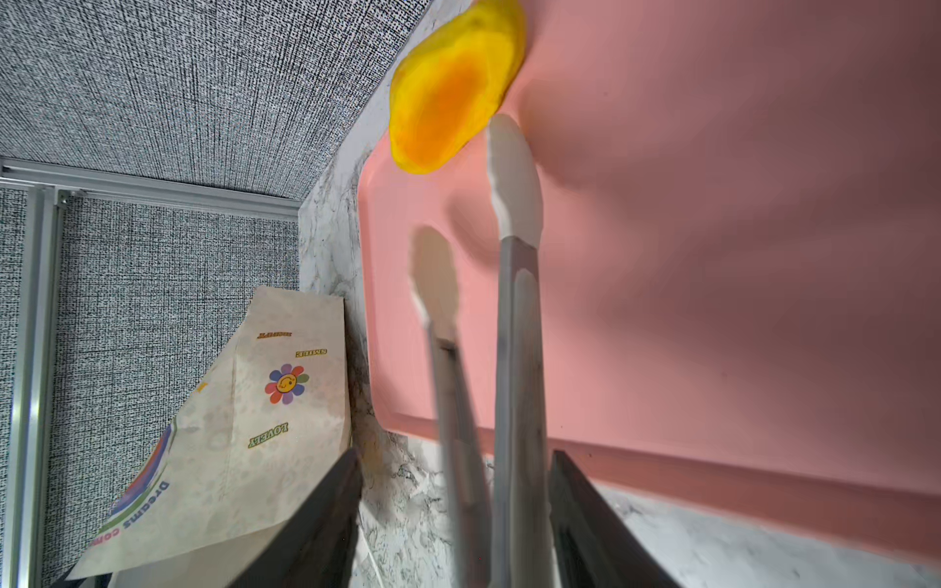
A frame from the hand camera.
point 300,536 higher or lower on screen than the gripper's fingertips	Lower
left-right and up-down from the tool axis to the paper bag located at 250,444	0.18 m to the left, then 0.17 m down
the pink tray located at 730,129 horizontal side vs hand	Right
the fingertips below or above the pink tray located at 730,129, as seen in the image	Below
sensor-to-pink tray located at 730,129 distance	0.12 m
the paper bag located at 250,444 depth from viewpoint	0.29 m
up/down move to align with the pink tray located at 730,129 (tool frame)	0.08 m up
